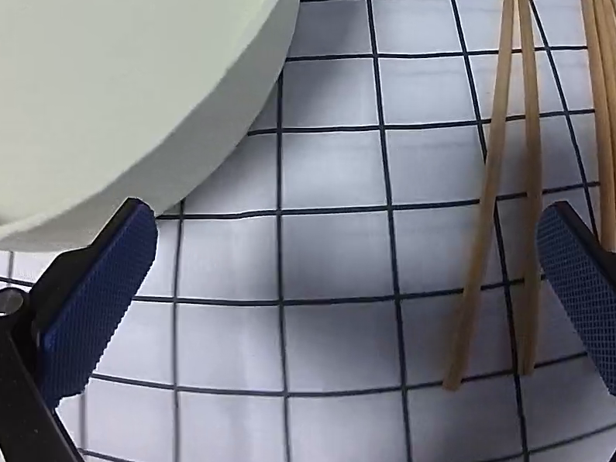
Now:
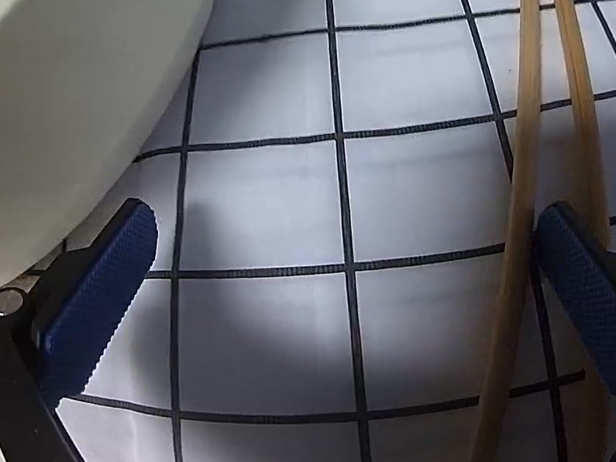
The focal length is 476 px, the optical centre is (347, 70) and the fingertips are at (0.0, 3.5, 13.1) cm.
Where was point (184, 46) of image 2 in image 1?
[280, 56]
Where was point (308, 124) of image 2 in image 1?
[361, 118]
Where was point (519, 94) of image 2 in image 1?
[493, 109]
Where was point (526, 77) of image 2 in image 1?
[499, 98]
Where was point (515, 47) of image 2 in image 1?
[493, 77]
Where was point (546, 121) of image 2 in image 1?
[509, 128]
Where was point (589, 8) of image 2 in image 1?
[544, 54]
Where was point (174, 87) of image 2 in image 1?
[271, 87]
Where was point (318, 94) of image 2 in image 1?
[367, 99]
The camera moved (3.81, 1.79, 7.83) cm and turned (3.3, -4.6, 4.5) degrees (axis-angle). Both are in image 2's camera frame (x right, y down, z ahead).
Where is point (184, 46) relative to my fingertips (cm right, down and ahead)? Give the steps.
Match in image 1: (280, 56)
Lens distortion: small
Without the rotation = (280, 56) rotated by (-3.3, 4.6, -4.5) degrees = (319, 87)
Shift in x = 319 - 184 = 135 px
Pixels from centre = 319 - 347 = -28 px
Depth = (focal length * move right - pixels from centre * move ahead) / shift = (476 * 3.81 - (-28) * 7.83) / 135 = (1813.56 - (-219.24)) / 135 = 2032.8 / 135 = 15.1 cm
Right of the camera: about -5.3 cm
Down from the camera: about -0.8 cm
From the fingertips = (right, down, depth) - fingertips = (-5.3, -0.8, 15.1) - (0.0, 3.5, 13.1) = (-5.3, -4.3, 2.0) cm
Is that point where the fingertips would close? no
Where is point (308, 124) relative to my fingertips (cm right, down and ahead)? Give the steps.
Match in image 1: (361, 118)
Lens distortion: small
Without the rotation = (361, 118) rotated by (-3.3, 4.6, -4.5) degrees = (405, 143)
Shift in x = 405 - 308 = 97 px
Pixels from centre = 405 - 347 = 58 px
Depth = (focal length * move right - pixels from centre * move ahead) / shift = (476 * 3.81 - 58 * 7.83) / 97 = (1813.56 - 454.14) / 97 = 1359.42 / 97 = 14.0 cm
Right of the camera = (x - centre x) * depth / focal length = (308 - 347) * 14.0 / 476 = -1.1 cm
Down from the camera = (y - centre y) * depth / focal length = (124 - 70) * 14.0 / 476 = 1.6 cm
From the fingertips = (right, down, depth) - fingertips = (-1.1, 1.6, 14.0) - (0.0, 3.5, 13.1) = (-1.1, -1.9, 0.9) cm
Is that point where the fingertips would close? maybe
